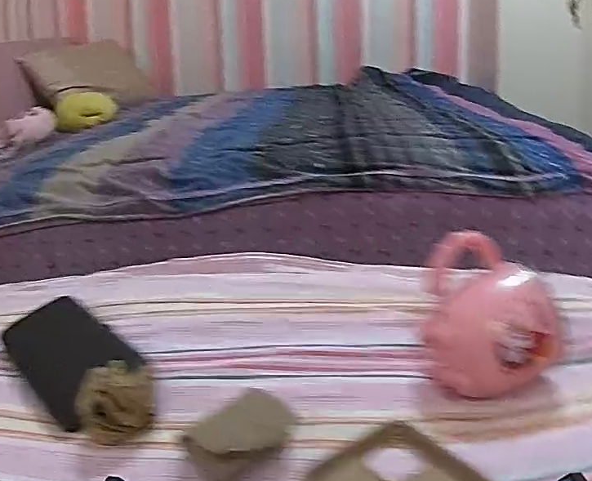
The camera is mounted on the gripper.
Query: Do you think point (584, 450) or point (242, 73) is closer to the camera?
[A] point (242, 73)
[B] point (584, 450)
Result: B
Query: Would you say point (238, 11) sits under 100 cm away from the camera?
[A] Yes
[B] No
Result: B
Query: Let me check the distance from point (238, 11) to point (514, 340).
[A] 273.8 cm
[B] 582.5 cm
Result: A
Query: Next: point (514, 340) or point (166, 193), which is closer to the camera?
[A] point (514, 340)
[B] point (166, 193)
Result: A
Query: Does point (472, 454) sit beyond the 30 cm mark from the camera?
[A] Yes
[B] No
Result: B
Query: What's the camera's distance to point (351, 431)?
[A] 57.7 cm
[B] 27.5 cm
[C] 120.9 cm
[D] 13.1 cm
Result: B
